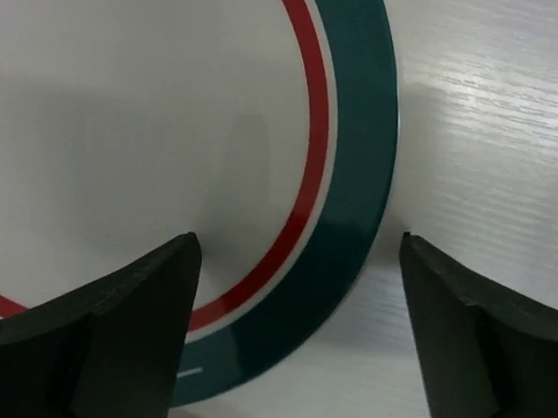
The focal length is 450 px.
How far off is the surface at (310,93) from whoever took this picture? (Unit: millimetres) 130
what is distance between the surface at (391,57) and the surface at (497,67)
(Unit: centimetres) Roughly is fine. 3
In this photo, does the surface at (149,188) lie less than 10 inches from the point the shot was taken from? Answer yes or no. Yes.
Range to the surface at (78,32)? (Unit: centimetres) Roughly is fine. 14
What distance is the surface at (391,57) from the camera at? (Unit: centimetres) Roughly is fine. 12
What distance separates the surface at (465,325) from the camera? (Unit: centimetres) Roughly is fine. 8
